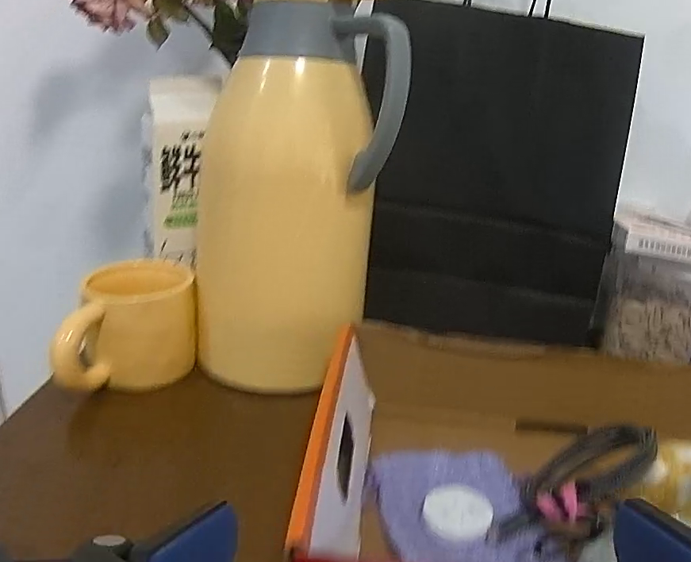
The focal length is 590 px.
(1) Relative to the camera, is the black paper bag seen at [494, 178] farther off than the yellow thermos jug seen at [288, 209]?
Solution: yes
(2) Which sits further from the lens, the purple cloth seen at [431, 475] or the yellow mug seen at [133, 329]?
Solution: yellow mug
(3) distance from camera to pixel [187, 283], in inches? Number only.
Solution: 18.0
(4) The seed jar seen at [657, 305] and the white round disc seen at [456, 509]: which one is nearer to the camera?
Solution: white round disc
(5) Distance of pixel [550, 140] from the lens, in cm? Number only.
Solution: 51.3
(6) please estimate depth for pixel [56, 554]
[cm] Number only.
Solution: 27.3
